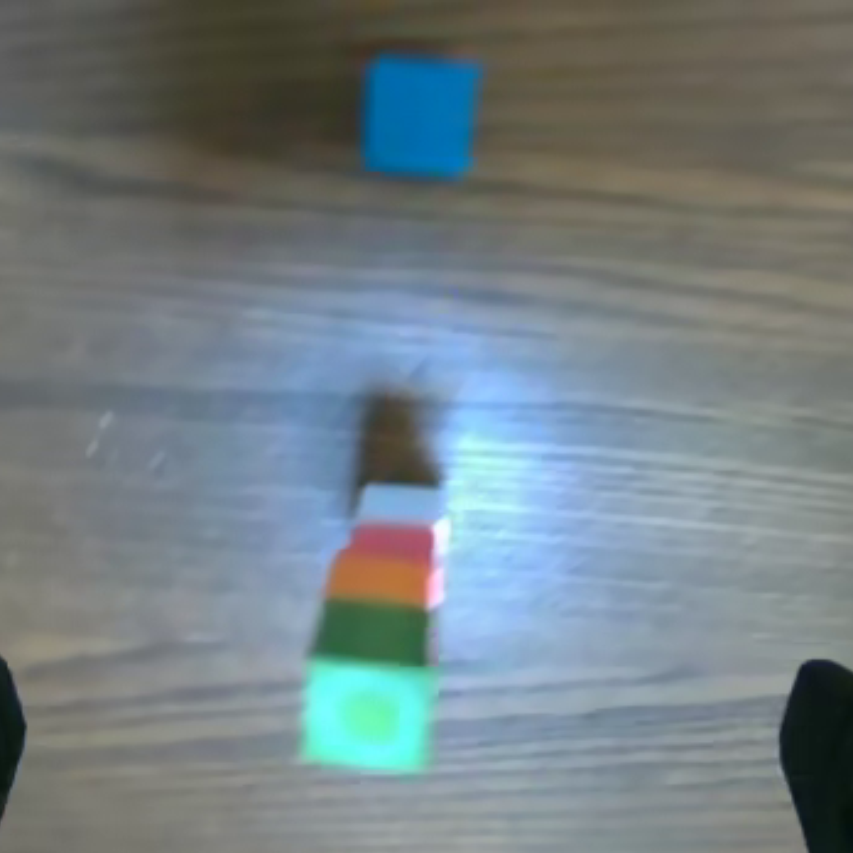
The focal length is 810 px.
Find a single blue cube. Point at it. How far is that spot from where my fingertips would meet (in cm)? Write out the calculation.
Where the fingertips would meet: at (398, 696), depth ≈ 9.9 cm
Single blue cube: at (420, 111), depth ≈ 20.0 cm
Ahead = object depth - fingertip depth = 20.0 - 9.9 = 10.1 cm
Right of the fingertips ≈ 0.6 cm
Down from the fingertips ≈ -11.5 cm
Distance = √(ahead² + right² + down²) = √(10.1² + 0.6² + (-11.5)²) = 15.3 cm
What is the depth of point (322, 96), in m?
0.22
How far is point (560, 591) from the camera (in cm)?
26.6
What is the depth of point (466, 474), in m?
0.26
